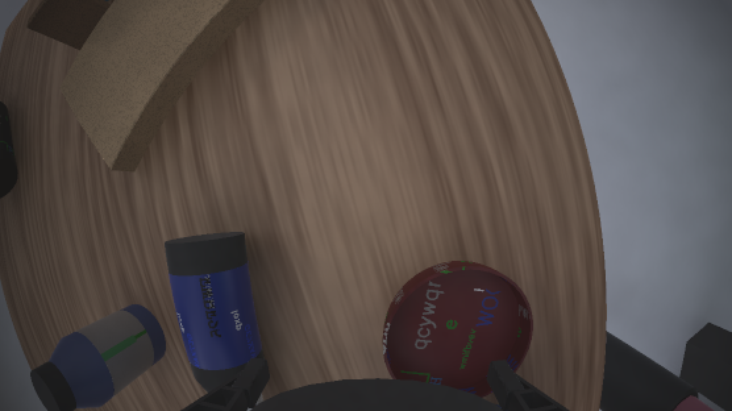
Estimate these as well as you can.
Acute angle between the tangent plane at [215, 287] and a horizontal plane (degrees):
38
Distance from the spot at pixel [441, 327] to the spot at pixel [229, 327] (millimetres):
110
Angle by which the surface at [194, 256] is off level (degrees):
17
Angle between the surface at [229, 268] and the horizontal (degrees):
62
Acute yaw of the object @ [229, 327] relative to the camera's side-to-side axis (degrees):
86
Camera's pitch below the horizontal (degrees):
87
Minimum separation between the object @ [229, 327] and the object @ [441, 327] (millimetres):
65
